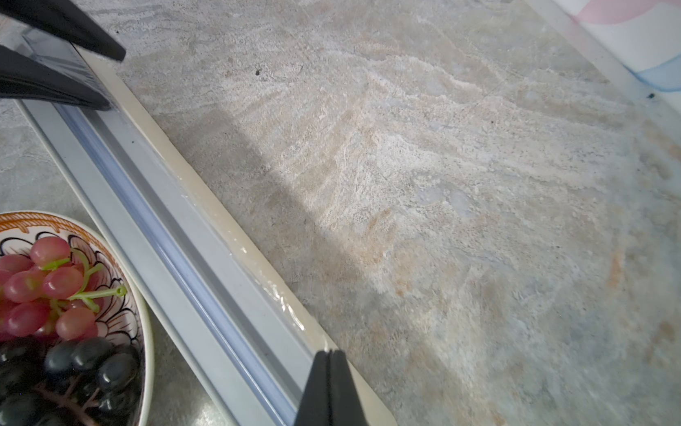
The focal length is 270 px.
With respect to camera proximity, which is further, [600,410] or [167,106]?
[167,106]

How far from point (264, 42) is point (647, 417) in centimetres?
38.5

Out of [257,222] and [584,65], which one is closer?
[257,222]

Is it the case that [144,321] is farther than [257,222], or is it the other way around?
[257,222]

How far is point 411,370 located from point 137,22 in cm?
36.9

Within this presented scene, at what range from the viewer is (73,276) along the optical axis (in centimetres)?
17.4

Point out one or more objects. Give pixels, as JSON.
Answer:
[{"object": "plastic wrap", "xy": [292, 307]}]

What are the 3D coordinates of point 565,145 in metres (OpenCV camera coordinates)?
(0.179, -0.051, 0.220)

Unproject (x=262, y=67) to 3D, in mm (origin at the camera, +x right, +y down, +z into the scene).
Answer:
(-70, -121, 241)

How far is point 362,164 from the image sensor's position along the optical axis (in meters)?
0.221

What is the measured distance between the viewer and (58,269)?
17.1cm

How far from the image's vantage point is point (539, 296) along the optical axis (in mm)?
199

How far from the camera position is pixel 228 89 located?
23.8 cm

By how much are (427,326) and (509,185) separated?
120 mm

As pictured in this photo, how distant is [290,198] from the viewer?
0.217 meters

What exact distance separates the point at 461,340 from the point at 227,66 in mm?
281

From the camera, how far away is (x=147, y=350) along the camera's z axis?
6.37 inches

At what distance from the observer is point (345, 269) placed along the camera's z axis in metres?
0.206
